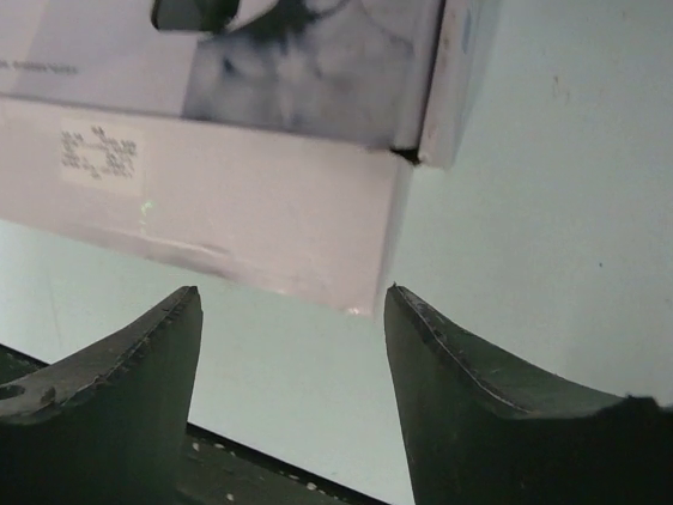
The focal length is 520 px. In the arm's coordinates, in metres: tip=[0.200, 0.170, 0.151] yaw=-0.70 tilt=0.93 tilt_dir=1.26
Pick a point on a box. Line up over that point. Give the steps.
Box: pixel (193, 146)
Going straight down, the gripper lands at: (341, 283)
Gap right in the image ≈ -0.059 m
Gap up in the image ≈ 0.051 m
Image right, in the arm's axes = (cos(yaw), sin(yaw)) = (cos(-0.70), sin(-0.70)) = (0.765, -0.644)
Image up, in the arm's axes = (-sin(yaw), cos(yaw)) = (0.644, 0.765)
Move = gap right × image right + gap up × image up = -0.059 × (0.765, -0.644) + 0.051 × (0.644, 0.765) = (-0.012, 0.077) m
New position = tip + move = (0.200, 0.170) + (-0.012, 0.077) = (0.188, 0.247) m
Length of the move = √((-0.012)² + 0.077²) = 0.078 m
Lined up before moving (within 0.02 m)? 0.078 ≥ 0.02, so no
